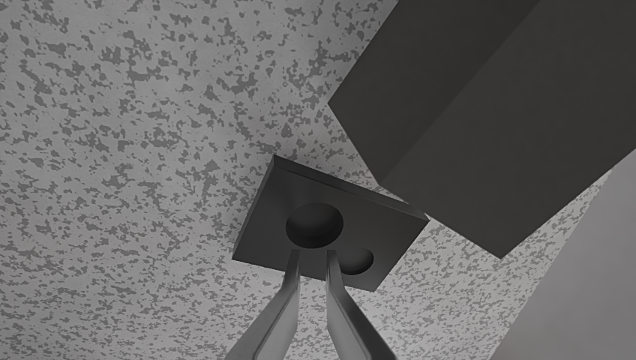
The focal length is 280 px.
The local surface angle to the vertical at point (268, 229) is 90 deg.
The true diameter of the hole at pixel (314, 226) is 1.2 inches.
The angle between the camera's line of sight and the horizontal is 59 deg.
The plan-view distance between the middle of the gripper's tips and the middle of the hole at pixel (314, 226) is 0.3 inches.
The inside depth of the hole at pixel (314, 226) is 0.4 inches.
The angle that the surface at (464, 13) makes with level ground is 90 deg.
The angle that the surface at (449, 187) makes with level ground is 0 deg.
